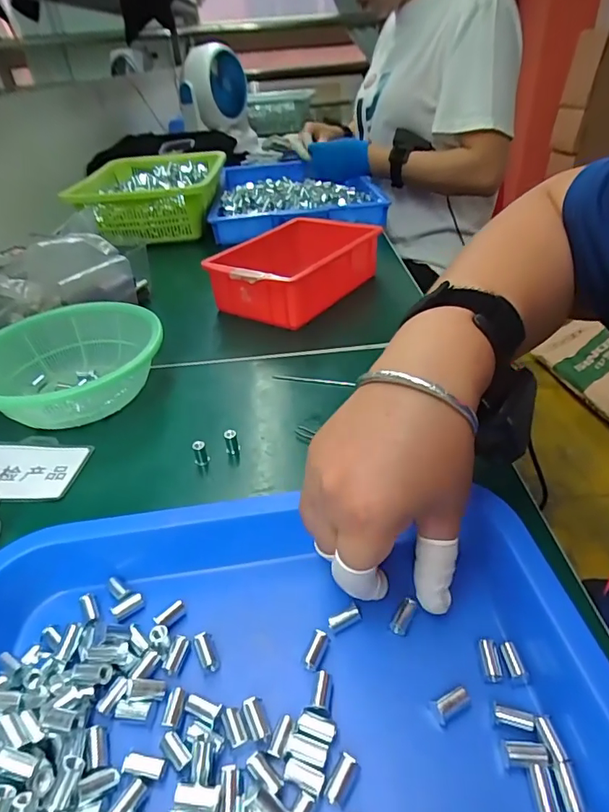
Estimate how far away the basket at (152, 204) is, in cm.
88.5
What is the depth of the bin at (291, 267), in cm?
60.0
